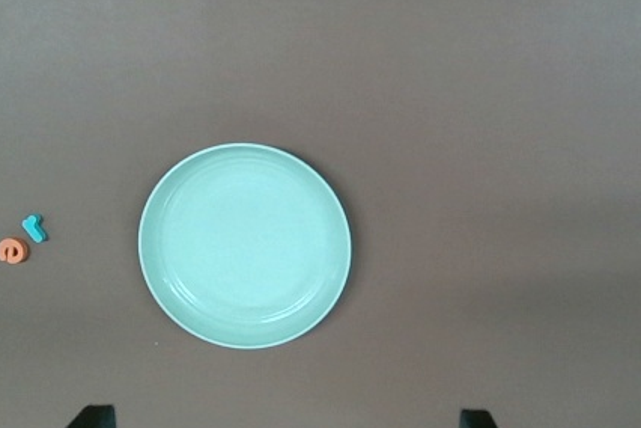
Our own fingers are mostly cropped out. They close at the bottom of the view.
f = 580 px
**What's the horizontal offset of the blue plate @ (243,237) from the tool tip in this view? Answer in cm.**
7.1 cm to the left

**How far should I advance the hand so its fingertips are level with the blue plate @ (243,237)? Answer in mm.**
400 mm

